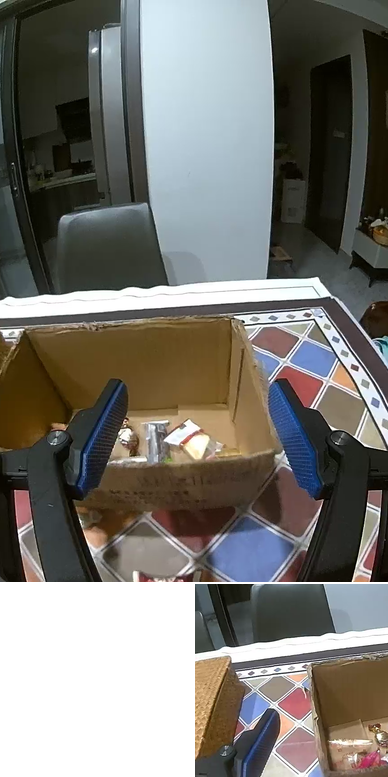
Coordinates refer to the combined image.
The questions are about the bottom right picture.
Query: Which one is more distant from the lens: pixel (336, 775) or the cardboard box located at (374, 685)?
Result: the cardboard box located at (374, 685)
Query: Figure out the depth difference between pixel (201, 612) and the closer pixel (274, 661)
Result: 17.6 cm
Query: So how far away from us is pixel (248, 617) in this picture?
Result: 274.4 cm
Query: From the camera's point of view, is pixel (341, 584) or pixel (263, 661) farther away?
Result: pixel (341, 584)
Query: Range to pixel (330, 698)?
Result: 28.7 cm
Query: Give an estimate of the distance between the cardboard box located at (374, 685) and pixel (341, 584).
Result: 111.2 cm
